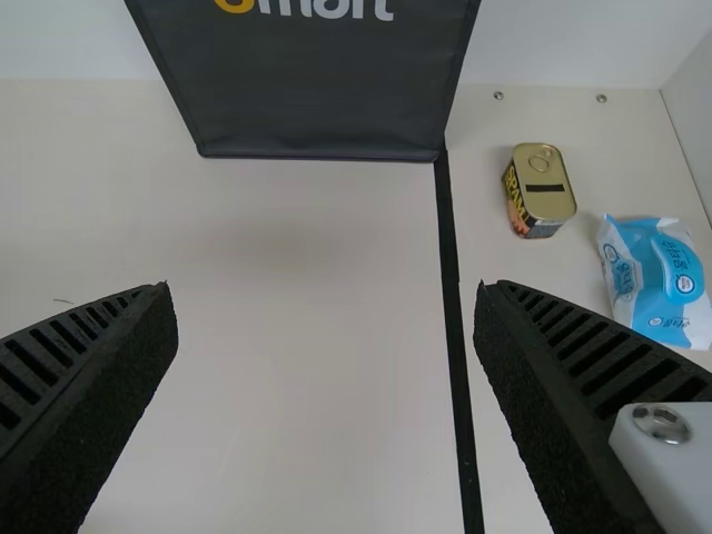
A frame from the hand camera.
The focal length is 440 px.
Operator: Listing them right to left as the camera sees them, which should I name first, the blue-white packet seen at (653,275) or the black strip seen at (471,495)?
Robot: The blue-white packet.
Operator: If something is placed just left of the black strip in the picture, is it on the side of the black strip that faces the blue-white packet seen at (653,275)?
Robot: No.
Operator: With scissors working down from the picture's top, which of the black strip or the blue-white packet seen at (653,275) do they reach first?
Robot: The blue-white packet.
Operator: After applying np.flipud to the image, which would appear higher, the black strip or the blue-white packet seen at (653,275)?
Robot: The black strip.
